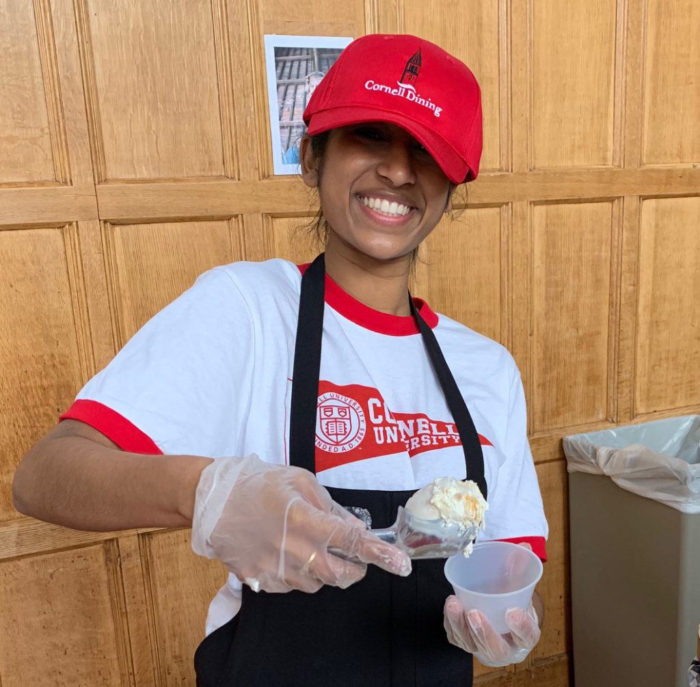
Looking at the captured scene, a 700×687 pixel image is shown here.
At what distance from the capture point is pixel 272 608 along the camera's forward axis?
0.93 metres

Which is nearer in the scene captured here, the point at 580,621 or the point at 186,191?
the point at 186,191

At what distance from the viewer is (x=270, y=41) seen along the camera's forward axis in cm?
164

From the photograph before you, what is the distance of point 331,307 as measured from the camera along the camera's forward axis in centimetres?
110

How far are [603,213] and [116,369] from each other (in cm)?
174

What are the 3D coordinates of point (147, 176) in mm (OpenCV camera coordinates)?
(-485, -399, 1588)

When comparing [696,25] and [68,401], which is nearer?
[68,401]

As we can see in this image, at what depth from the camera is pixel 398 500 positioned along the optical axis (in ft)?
3.17

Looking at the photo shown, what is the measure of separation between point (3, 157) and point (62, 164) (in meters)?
0.12

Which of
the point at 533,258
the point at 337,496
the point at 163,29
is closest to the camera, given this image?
the point at 337,496

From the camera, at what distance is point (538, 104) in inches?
77.1

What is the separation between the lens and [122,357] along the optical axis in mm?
829

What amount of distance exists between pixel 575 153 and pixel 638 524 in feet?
3.66

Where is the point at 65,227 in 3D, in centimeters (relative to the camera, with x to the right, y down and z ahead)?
(-66, -27, 154)

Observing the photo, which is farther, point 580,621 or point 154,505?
point 580,621

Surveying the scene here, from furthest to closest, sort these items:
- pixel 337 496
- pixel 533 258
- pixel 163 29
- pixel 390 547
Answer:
pixel 533 258 > pixel 163 29 > pixel 337 496 > pixel 390 547

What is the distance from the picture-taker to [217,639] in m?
1.00

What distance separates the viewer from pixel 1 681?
5.28ft

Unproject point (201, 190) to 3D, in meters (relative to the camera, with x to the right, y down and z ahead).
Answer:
(-0.36, -0.38, 1.63)

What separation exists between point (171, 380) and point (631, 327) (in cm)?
179

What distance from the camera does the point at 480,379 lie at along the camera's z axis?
1183 millimetres

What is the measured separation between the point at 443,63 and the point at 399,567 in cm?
69

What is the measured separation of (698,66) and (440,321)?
5.03 ft
